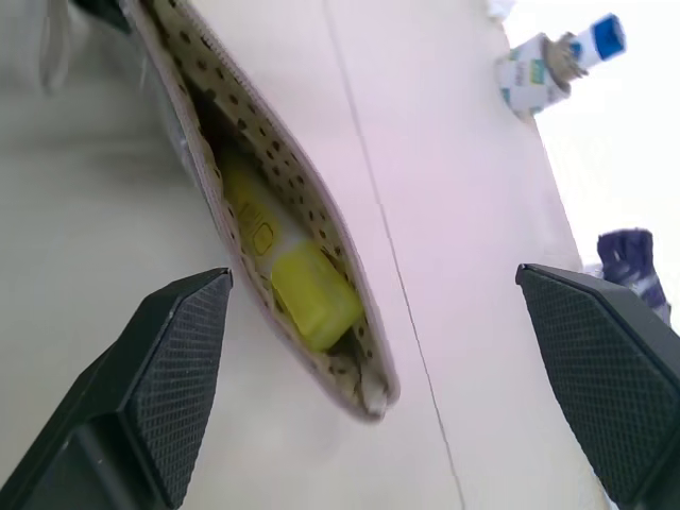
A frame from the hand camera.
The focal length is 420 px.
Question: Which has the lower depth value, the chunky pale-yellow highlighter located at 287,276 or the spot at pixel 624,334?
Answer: The spot at pixel 624,334.

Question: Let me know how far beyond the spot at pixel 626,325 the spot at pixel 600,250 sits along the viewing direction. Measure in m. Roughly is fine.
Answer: 0.41m.

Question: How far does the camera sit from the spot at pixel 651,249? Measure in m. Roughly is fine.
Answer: 0.45m.

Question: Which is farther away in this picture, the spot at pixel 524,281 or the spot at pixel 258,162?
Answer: The spot at pixel 258,162.

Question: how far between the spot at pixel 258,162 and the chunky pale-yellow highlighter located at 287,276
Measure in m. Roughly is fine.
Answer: 0.05m.

